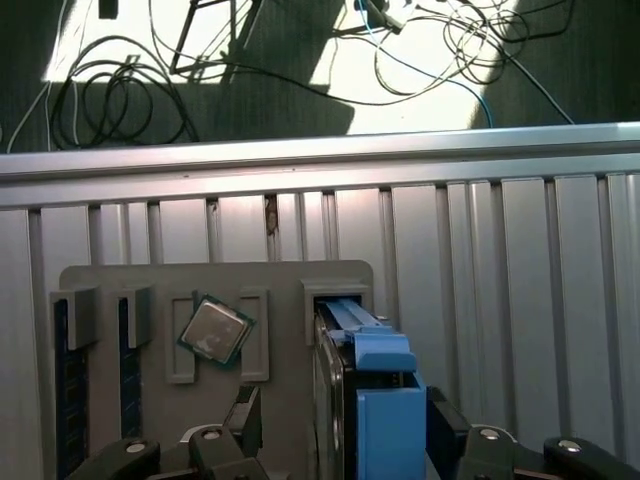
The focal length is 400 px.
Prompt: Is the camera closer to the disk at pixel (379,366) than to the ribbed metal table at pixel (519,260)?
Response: yes

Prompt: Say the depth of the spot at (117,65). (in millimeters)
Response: 1100 millimeters

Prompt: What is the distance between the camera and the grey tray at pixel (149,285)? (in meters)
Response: 0.258 meters

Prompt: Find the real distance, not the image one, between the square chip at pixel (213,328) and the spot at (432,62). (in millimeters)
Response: 1154 millimeters

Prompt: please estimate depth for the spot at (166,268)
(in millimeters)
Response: 261 millimeters

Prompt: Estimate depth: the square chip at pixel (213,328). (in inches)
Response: 9.8 inches

